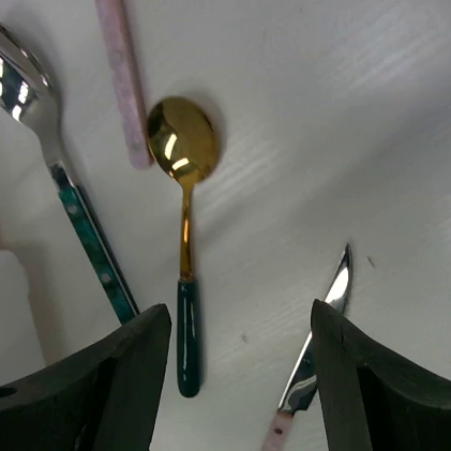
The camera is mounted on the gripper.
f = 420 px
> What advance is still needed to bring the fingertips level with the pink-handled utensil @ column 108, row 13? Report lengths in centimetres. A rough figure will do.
~15 cm.
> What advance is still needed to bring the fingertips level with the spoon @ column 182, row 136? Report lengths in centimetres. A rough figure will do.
~10 cm.
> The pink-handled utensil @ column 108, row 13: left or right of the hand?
Left.
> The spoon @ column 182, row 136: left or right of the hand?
Left.
